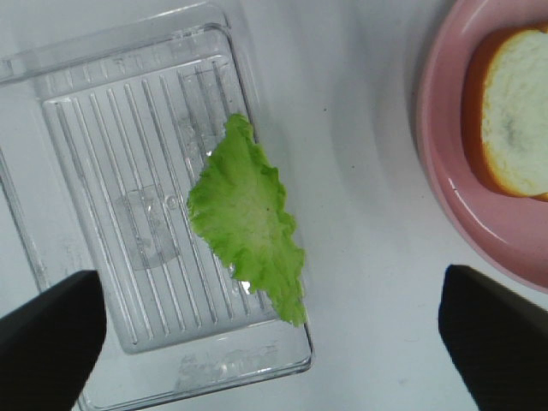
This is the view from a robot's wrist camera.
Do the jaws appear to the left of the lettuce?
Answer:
No.
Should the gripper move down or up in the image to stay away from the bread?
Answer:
down
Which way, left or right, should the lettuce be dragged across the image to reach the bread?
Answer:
right
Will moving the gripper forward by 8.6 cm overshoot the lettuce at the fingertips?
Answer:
No.
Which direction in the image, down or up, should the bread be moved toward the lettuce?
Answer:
down
